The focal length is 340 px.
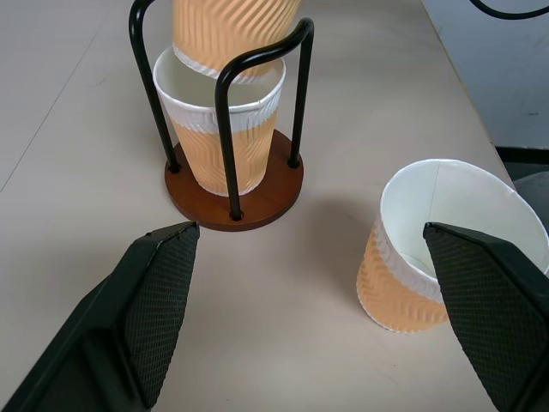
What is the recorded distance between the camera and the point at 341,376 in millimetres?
186

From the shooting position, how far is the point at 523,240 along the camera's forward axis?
151mm

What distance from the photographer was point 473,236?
8.4 cm

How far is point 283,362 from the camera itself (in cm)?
18.9

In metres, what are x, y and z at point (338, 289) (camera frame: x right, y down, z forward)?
(0.041, 0.052, 0.214)

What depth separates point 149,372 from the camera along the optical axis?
0.227ft

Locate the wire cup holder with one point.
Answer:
[234,137]

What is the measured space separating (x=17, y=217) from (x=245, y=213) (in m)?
0.160

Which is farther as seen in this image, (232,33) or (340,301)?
(340,301)

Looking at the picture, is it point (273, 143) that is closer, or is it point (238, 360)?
point (238, 360)

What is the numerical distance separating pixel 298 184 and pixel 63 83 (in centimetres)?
24.7

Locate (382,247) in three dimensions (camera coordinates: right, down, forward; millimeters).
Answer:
(48, 18, 151)

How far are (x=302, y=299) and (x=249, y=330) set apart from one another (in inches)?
1.46

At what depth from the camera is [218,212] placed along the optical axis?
232mm

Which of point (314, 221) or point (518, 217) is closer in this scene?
point (518, 217)

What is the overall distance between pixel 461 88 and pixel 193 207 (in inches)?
11.31

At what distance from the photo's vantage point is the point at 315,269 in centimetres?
22.1

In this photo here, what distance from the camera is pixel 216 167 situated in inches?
8.11
